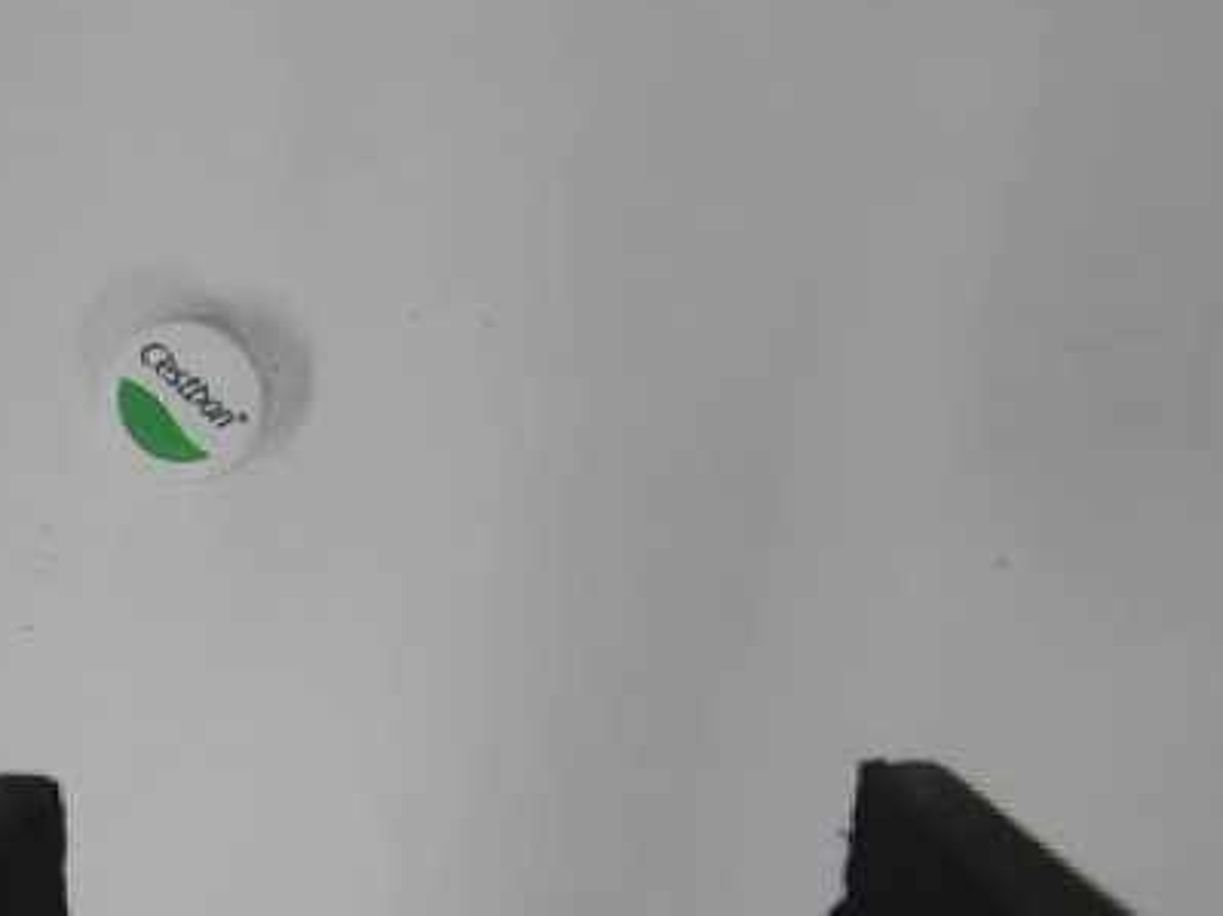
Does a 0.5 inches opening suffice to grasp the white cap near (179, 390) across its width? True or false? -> false
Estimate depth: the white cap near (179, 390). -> 11 inches
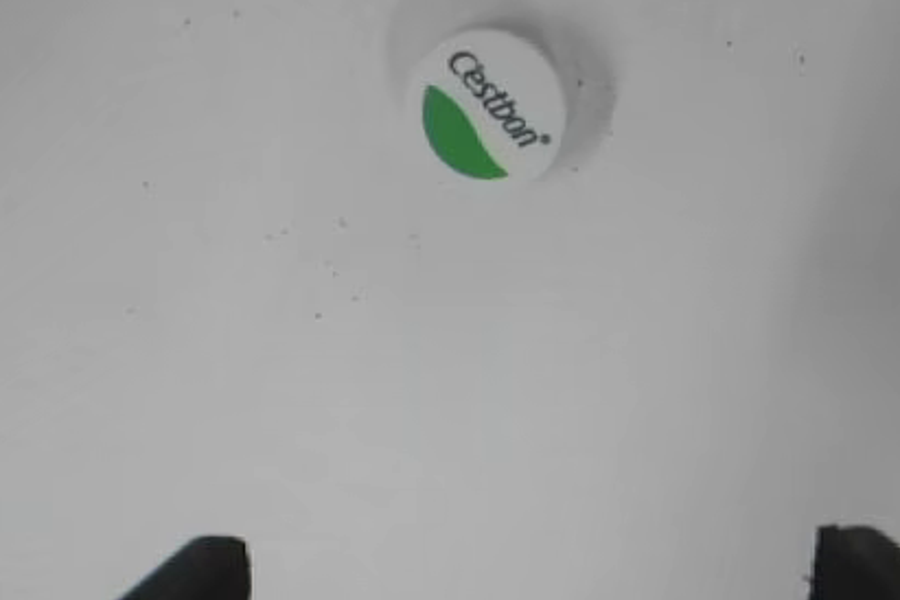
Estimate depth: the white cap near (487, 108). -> 8 inches
